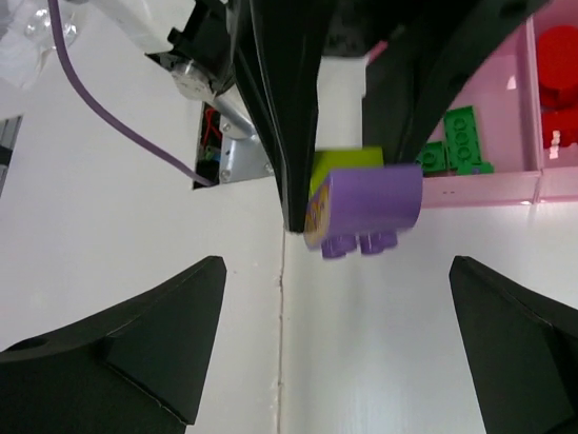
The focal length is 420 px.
(1) From the camera's perspective, should a hand pushing the green brick at (432, 159) sideways away from the gripper start on its left or right side?
Solution: Left.
(2) Which vertical line of a 3x3 composition grid lies farther from the green brick at (432, 159): left or right?
Solution: Left.
(3) To stretch a string straight from the camera to one object, which needs the longer string, the green brick at (432, 159) or the purple lego at (365, 204)?
Solution: The green brick.
